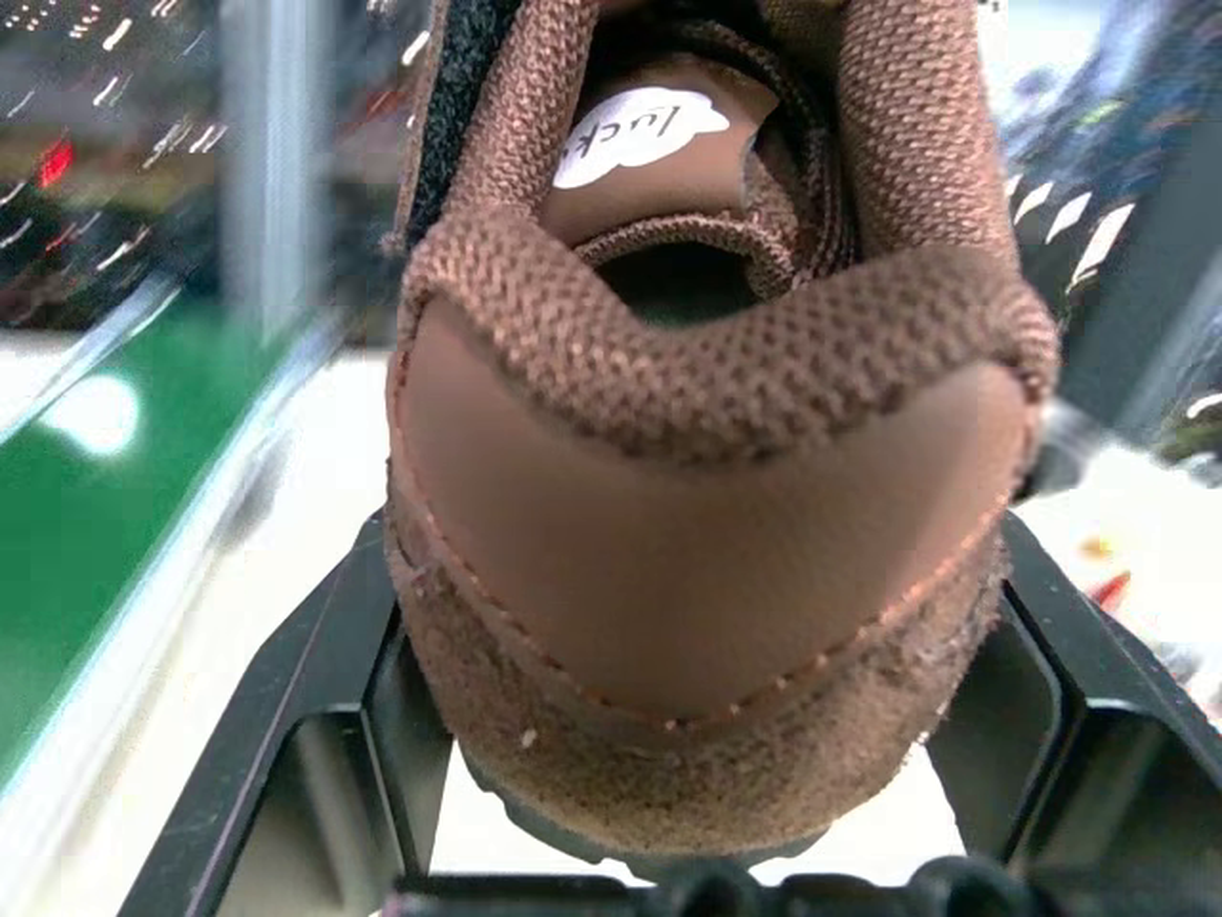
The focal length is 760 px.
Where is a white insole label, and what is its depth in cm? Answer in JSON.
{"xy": [648, 132], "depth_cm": 8.2}
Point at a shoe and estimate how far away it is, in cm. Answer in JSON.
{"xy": [709, 461], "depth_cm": 5.3}
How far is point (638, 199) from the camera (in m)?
0.082
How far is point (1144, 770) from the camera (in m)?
0.062
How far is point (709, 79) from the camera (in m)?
0.085
